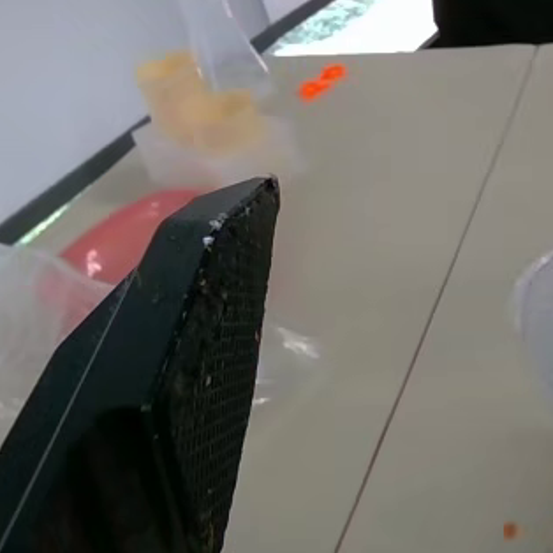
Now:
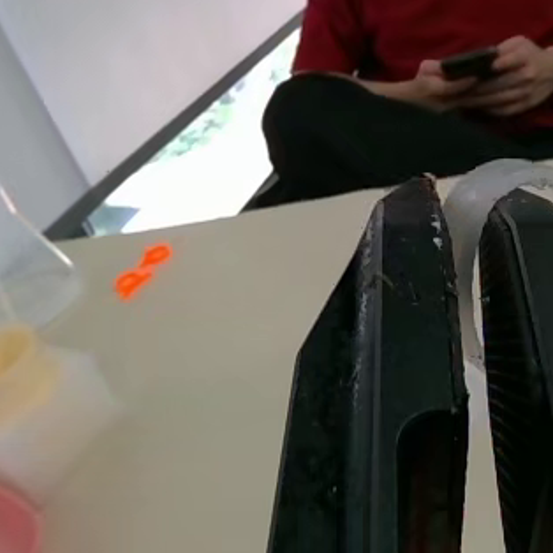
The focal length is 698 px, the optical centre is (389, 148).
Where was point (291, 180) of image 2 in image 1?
[451, 35]
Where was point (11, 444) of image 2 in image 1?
[232, 168]
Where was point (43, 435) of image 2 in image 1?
[253, 169]
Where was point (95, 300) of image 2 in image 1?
[283, 98]
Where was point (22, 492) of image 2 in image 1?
hidden
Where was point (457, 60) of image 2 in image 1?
out of view
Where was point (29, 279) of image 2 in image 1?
[235, 71]
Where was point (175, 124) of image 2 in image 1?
out of view
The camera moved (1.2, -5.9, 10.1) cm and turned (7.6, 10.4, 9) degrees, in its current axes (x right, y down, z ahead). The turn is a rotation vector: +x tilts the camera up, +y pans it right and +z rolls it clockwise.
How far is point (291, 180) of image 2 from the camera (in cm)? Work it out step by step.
In image 1: (451, 35)
Lens distortion: small
With the camera's turn undone = (451, 35) rotated by (-7.6, -10.4, -9) degrees = (313, 130)
Disparity in y = 130 - 180 = -50 px
Pixels from centre = 130 - 148 = -18 px
Depth = (focal length * move down - pixels from centre * move ahead) / disparity = (698 * (-5.9) - (-18) * 10.1) / (-50) = (-4118.2 - (-181.8)) / (-50) = -3936.4 / (-50) = 78.7 cm
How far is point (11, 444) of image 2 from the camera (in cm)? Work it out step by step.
In image 1: (232, 168)
Lens distortion: too large to triangulate
Depth by eye ≈ 38.8 cm
